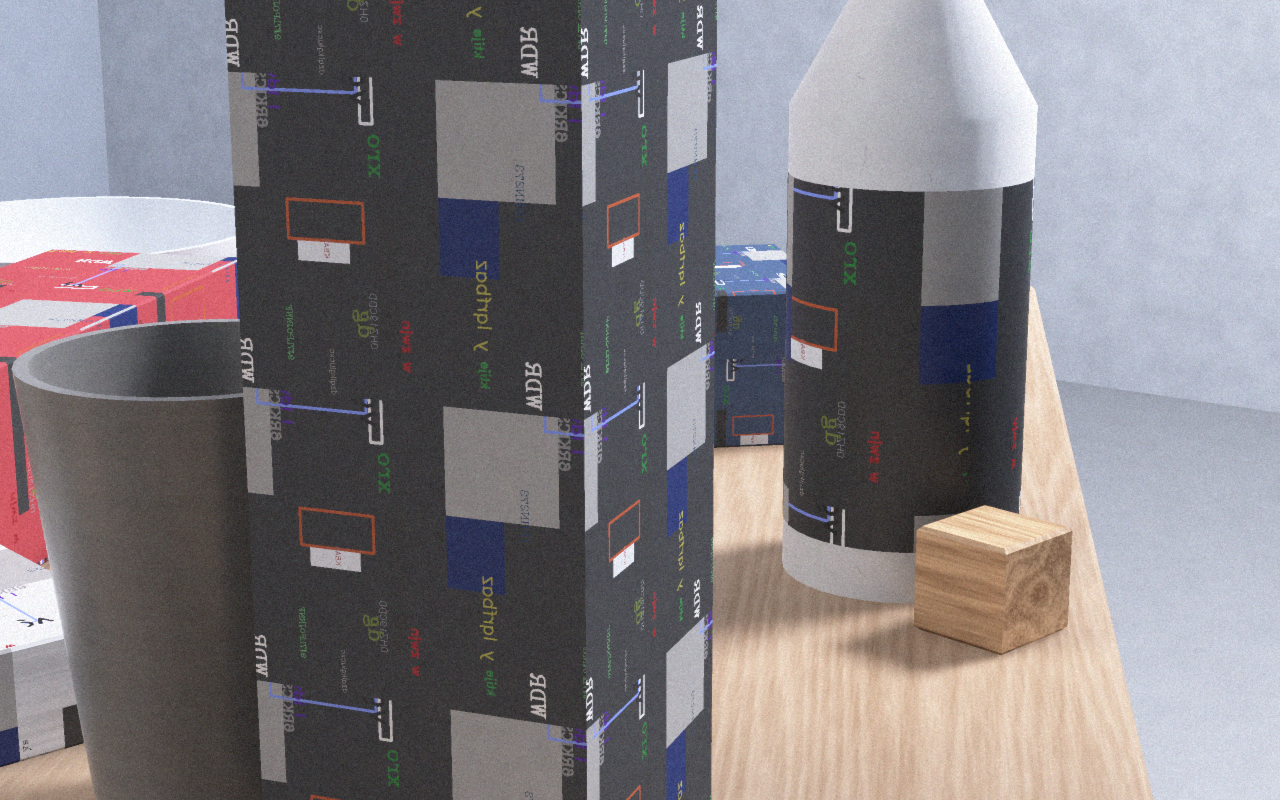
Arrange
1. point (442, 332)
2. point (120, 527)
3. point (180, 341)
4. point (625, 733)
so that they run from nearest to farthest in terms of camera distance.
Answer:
point (442, 332), point (625, 733), point (120, 527), point (180, 341)

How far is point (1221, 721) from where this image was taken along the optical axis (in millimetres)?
2272

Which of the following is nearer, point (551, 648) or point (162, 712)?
point (551, 648)

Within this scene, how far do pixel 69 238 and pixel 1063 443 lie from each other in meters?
0.463

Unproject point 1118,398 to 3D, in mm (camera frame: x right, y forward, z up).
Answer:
(796, 3607, 2)

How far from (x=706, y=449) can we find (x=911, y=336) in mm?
172

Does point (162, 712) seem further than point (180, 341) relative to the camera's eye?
No

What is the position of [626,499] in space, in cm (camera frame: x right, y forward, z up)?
(-0.2, 39.4, -1.8)

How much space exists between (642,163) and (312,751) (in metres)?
0.127

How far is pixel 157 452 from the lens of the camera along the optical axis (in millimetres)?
424

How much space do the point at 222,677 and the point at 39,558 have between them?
0.222 metres

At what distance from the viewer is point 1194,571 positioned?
274.4cm

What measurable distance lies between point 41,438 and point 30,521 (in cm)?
21.1

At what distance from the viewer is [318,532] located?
0.397 m

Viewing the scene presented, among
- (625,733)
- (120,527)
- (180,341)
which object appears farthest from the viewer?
(180,341)

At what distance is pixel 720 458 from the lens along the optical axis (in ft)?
2.489

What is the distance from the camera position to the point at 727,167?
13.244 ft

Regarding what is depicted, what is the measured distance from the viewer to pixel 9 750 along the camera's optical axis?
0.504 metres

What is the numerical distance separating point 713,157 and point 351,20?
8.5 cm

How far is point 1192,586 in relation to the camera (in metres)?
2.688

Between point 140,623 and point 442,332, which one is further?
point 140,623

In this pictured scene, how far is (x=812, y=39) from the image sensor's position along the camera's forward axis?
12.718 feet

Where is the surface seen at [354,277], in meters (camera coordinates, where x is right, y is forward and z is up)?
(-0.050, 0.382, 0.022)
